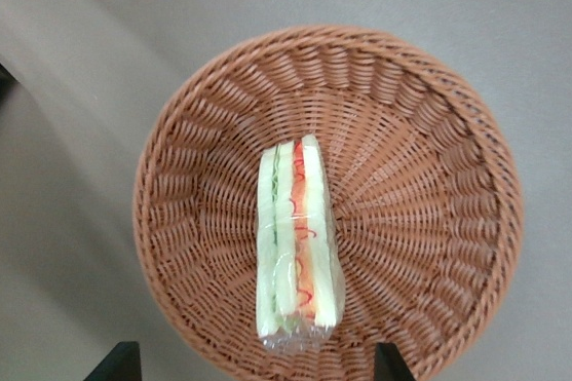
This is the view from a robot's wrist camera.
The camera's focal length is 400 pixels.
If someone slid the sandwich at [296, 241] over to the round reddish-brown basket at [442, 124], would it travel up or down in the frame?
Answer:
up
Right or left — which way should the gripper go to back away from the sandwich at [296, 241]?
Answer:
left
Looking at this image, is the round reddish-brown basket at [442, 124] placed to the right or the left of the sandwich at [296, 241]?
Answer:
right
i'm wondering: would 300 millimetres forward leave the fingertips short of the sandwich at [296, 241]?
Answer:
No.
